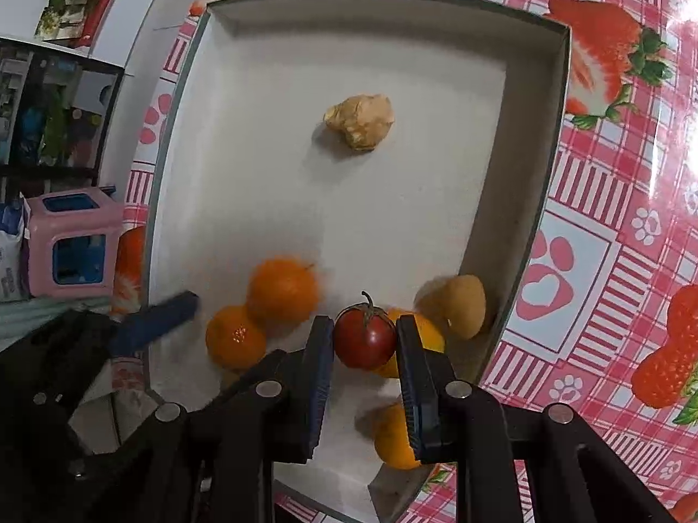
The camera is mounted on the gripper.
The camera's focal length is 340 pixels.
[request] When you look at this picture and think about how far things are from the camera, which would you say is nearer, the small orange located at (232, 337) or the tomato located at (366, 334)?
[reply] The tomato, it seems.
